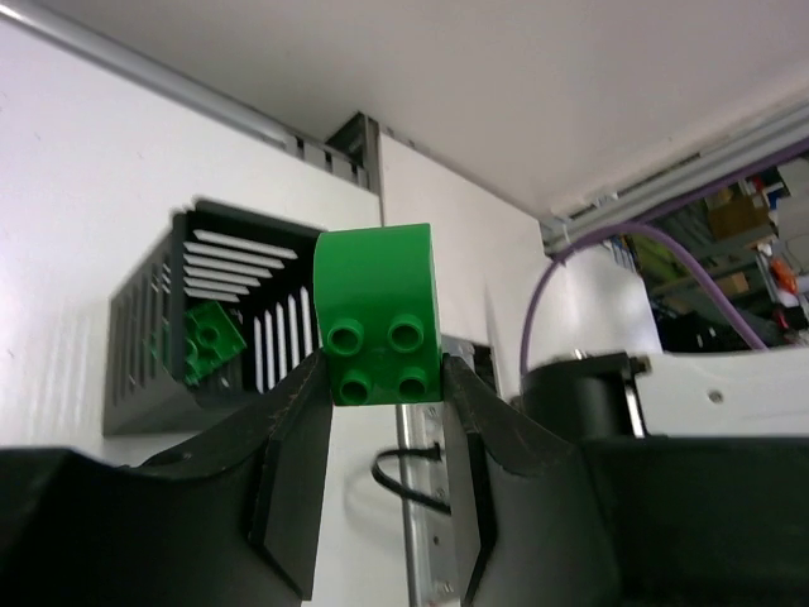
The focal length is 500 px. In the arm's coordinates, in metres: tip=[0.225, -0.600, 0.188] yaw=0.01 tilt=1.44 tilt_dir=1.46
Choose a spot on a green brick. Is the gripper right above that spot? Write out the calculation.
Green brick: pixel (374, 277)
Going straight down, the gripper lands at: (386, 365)
Gap right in the image ~ -0.021 m
Gap up in the image ~ 0.013 m
Image right, in the arm's axes = (cos(yaw), sin(yaw)) = (cos(0.01), sin(0.01)) = (1.000, 0.010)
Image up, in the arm's axes = (-sin(yaw), cos(yaw)) = (-0.010, 1.000)
Move = gap right * image right + gap up * image up = -0.021 * (1.000, 0.010) + 0.013 * (-0.010, 1.000) = (-0.021, 0.013) m
New position = tip + move = (0.225, -0.600) + (-0.021, 0.013) = (0.204, -0.587) m
Length of the move = sqrt((-0.021)**2 + 0.013**2) = 0.025 m
Lined up (within 0.02 m)? 0.025 >= 0.02, so no
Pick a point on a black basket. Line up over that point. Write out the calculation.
Black basket: pixel (243, 259)
Going straight down, the gripper lands at: (386, 365)
Gap right in the image ~ -0.015 m
Gap up in the image ~ 0.084 m
Image right, in the arm's axes = (cos(yaw), sin(yaw)) = (cos(0.01), sin(0.01)) = (1.000, 0.010)
Image up, in the arm's axes = (-sin(yaw), cos(yaw)) = (-0.010, 1.000)
Move = gap right * image right + gap up * image up = -0.015 * (1.000, 0.010) + 0.084 * (-0.010, 1.000) = (-0.016, 0.084) m
New position = tip + move = (0.225, -0.600) + (-0.016, 0.084) = (0.209, -0.516) m
Length of the move = sqrt((-0.016)**2 + 0.084**2) = 0.086 m
Lined up before moving (within 0.02 m)? 0.086 >= 0.02, so no
